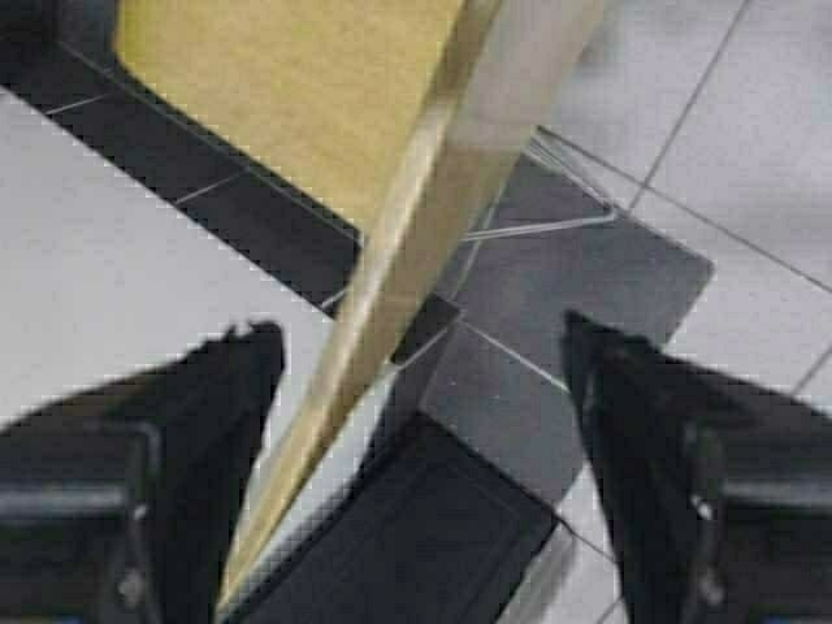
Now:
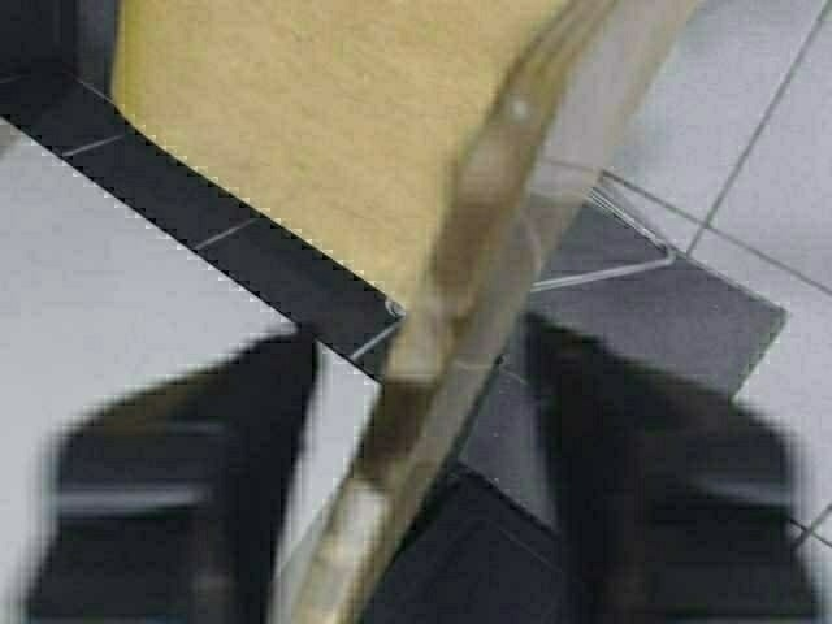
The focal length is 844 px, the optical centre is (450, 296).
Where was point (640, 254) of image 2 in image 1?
[586, 211]
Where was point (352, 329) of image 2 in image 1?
[323, 280]
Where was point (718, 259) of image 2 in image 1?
[655, 217]
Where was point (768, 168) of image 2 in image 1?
[700, 134]
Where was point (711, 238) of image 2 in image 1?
[650, 197]
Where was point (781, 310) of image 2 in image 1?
[709, 262]
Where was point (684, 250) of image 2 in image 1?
[625, 208]
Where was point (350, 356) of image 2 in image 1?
[320, 304]
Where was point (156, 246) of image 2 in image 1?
[141, 197]
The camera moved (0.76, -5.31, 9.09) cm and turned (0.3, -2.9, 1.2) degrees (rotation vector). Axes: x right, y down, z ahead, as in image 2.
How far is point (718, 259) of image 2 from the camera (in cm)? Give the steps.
Same point in image 1: (655, 217)
Lens distortion: small
Corrected for the turn = (655, 217) rotated by (-0.3, 2.9, -1.2) degrees = (699, 216)
Shift in y = 216 - 259 = -43 px
Pixels from centre = 216 - 296 = -80 px
Depth = (focal length * move down - pixels from centre * move ahead) / shift = (844 * (-5.31) - (-80) * 9.09) / (-43) = (-4481.64 - (-727.2)) / (-43) = -3754.44 / (-43) = 87.3 cm
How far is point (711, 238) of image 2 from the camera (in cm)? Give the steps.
Same point in image 1: (650, 197)
Lens distortion: small
Corrected for the turn = (650, 197) rotated by (-0.3, 2.9, -1.2) degrees = (693, 196)
Shift in y = 196 - 238 = -42 px
Pixels from centre = 196 - 296 = -100 px
Depth = (focal length * move down - pixels from centre * move ahead) / shift = (844 * (-5.31) - (-100) * 9.09) / (-42) = (-4481.64 - (-909)) / (-42) = -3572.64 / (-42) = 85.1 cm
